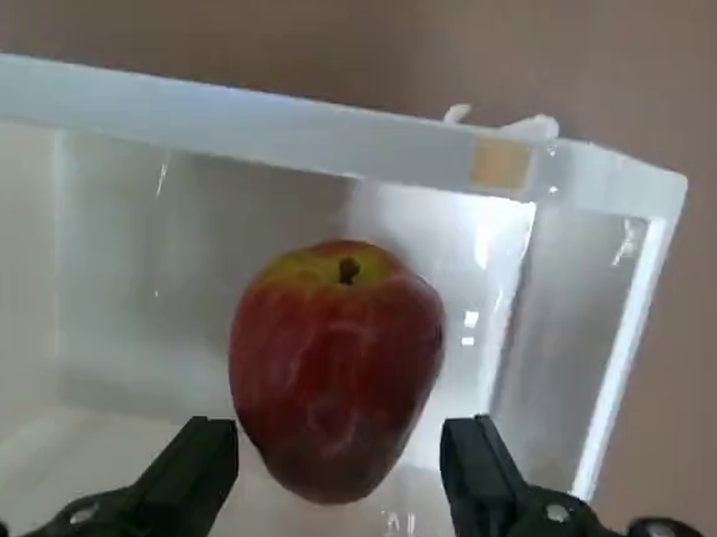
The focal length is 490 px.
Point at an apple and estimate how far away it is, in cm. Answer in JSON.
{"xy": [335, 370], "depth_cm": 13.0}
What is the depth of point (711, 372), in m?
0.203
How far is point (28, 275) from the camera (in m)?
0.194
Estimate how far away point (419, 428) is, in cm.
21.5
